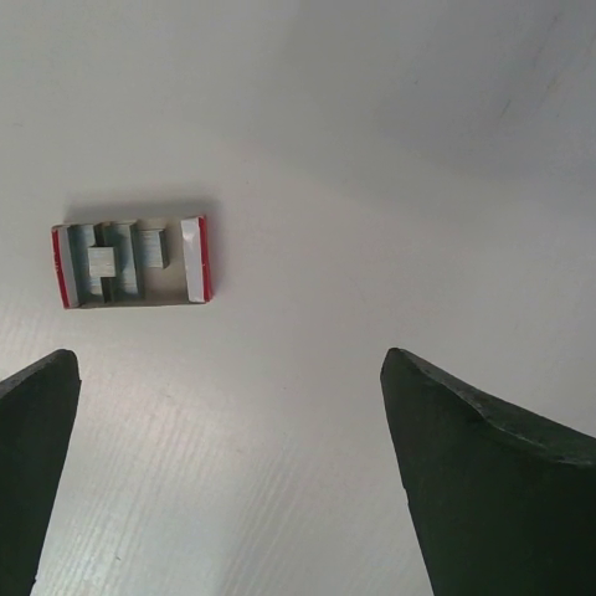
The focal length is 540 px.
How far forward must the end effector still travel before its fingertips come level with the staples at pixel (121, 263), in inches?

~3 in

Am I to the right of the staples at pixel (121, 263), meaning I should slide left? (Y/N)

Y

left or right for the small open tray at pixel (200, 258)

Left

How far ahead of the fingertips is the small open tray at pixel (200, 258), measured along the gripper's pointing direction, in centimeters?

~7 cm

